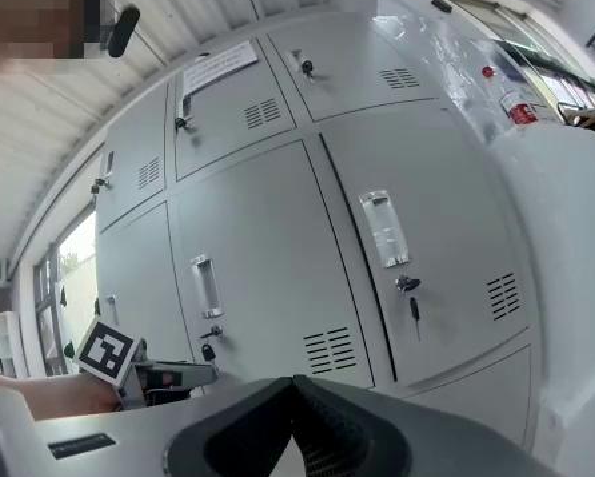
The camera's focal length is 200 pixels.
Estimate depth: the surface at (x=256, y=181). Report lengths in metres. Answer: Around 0.341 metres.
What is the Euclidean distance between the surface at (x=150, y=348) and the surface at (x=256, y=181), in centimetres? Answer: They're about 38.5 centimetres apart.
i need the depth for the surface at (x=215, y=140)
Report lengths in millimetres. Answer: Roughly 384 millimetres.
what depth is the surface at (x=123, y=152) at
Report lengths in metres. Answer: I'd estimate 0.454 metres.
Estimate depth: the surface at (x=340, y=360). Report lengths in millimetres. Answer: Estimated at 253 millimetres.
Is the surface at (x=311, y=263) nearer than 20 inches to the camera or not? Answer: Yep
